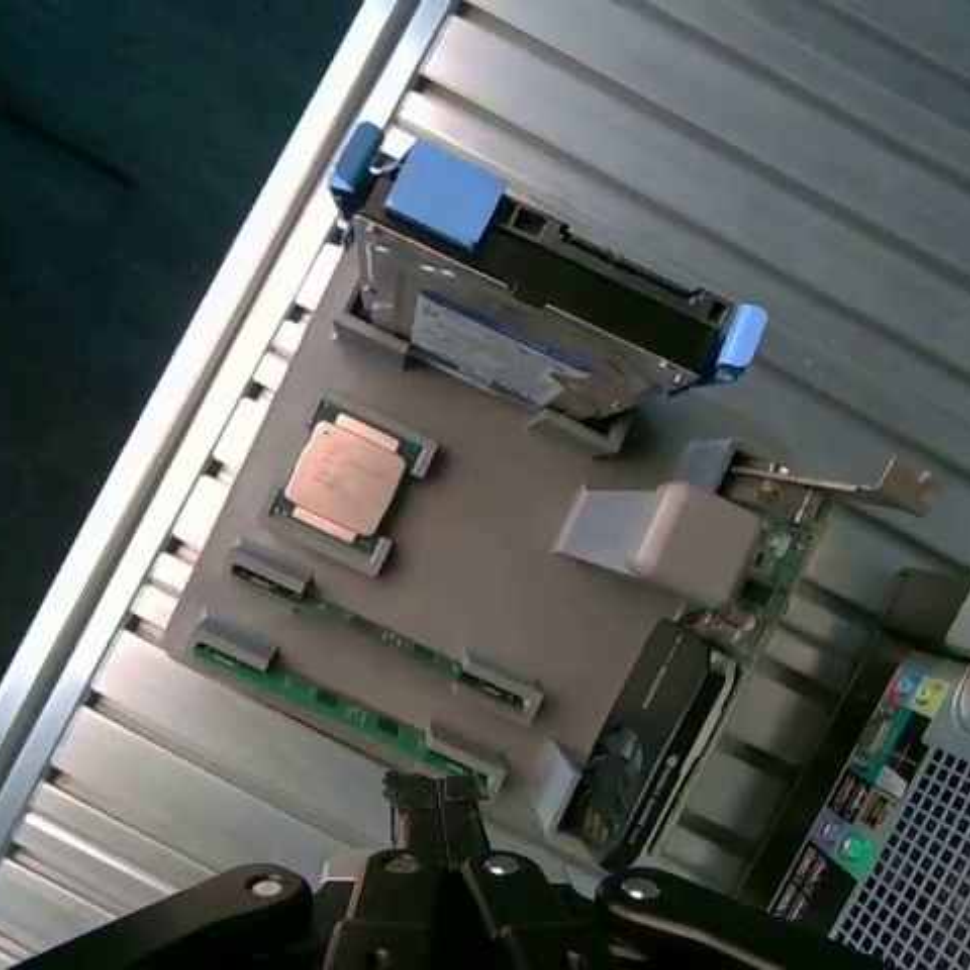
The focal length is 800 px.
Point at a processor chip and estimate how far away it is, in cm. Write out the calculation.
Pixel: (344, 481)
Edges: (320, 530), (366, 438)
Apparent size = √((366 - 320)² + (530 - 438)²) = 103 px
Real size ≈ 4.4 cm
Depth = focal length × real size / apparent size = 800 × 4.4 / 103 = 34.2 cm
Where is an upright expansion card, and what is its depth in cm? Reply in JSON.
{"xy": [661, 710], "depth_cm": 29.4}
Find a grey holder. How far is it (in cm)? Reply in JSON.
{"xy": [502, 568], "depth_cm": 35.4}
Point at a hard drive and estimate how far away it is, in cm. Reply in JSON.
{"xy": [540, 334], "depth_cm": 23.0}
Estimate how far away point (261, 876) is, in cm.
10.0
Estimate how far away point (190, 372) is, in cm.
36.4
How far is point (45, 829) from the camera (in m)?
0.362
